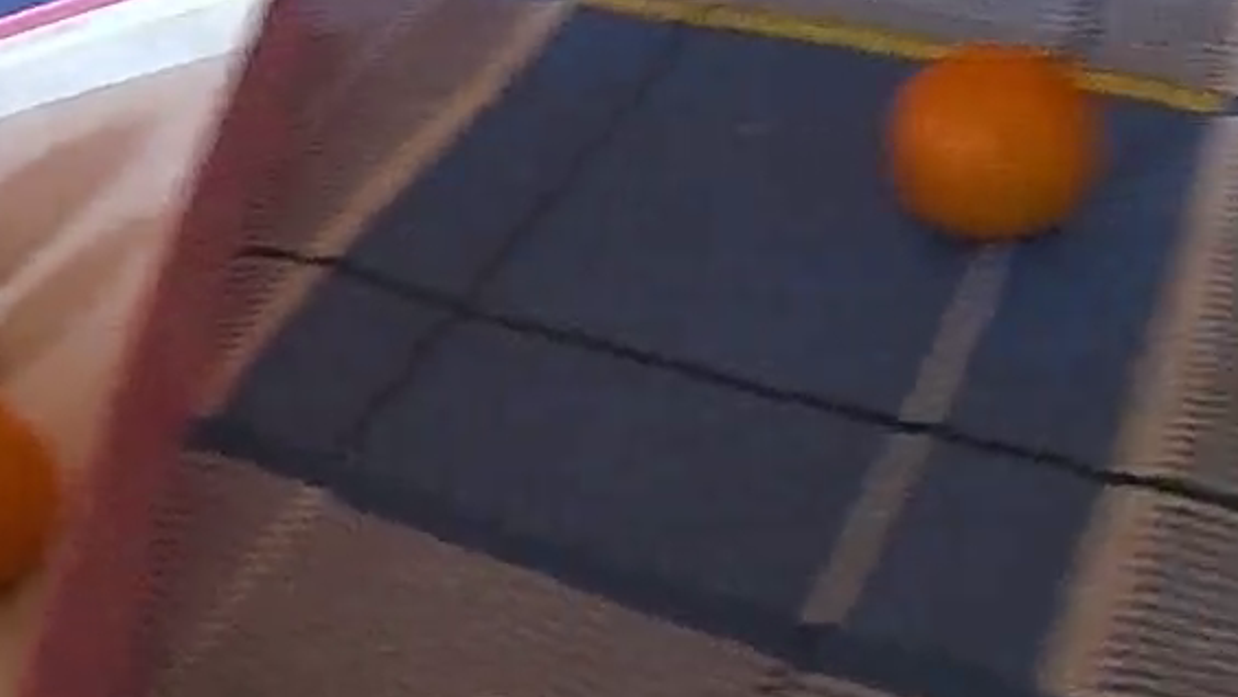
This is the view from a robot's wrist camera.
To tow the orange fruit at pixel x=989, y=136 closer to the centre of the photo, which side of it should the rope be tied to, left or right?
Answer:
Left.
Sorting detections by x descending, would the orange fruit at pixel x=989, y=136 come after or before an object sitting exactly at the image centre?
Answer:
Before.
